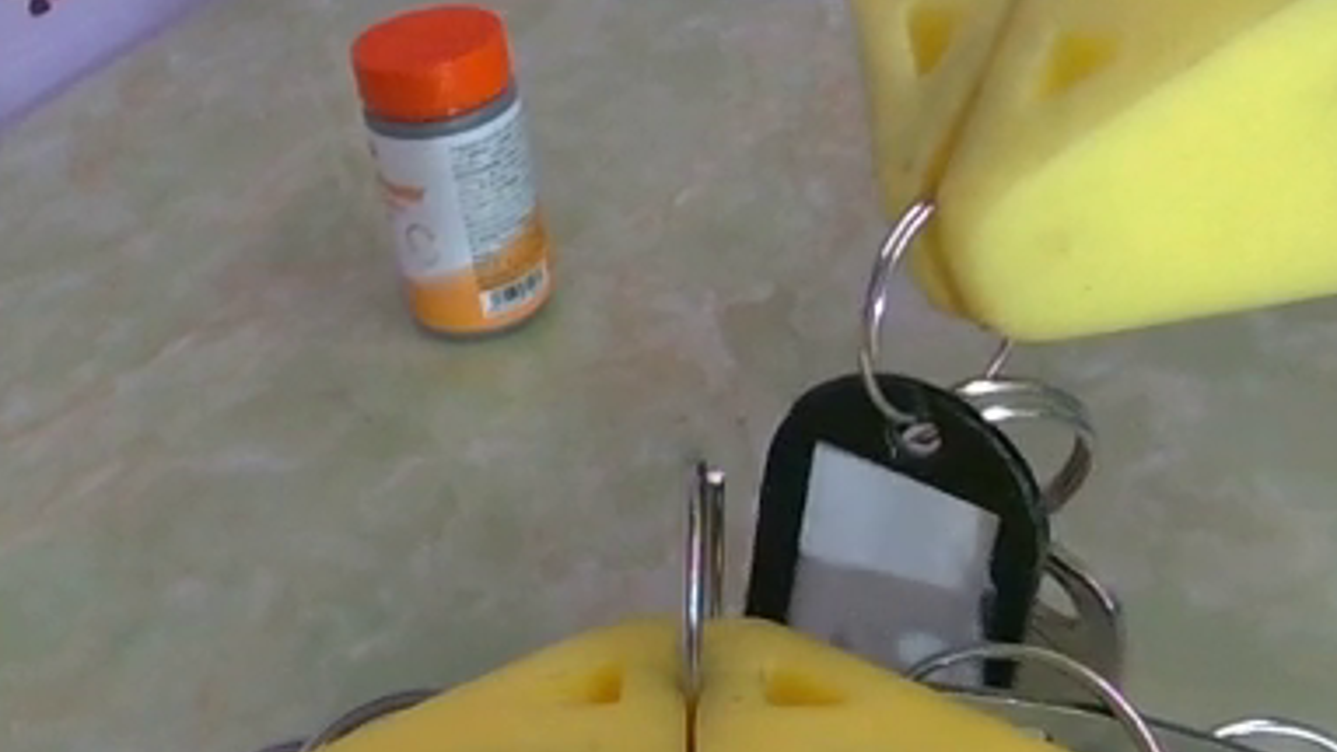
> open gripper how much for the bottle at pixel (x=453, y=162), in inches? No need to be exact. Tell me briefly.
The bottle at pixel (x=453, y=162) has a width of 2 in.
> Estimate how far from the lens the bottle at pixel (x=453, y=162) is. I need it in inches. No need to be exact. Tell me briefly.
The depth of the bottle at pixel (x=453, y=162) is 18 in.
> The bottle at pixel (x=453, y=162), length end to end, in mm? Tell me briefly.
Physically, the bottle at pixel (x=453, y=162) is about 114 mm in length.
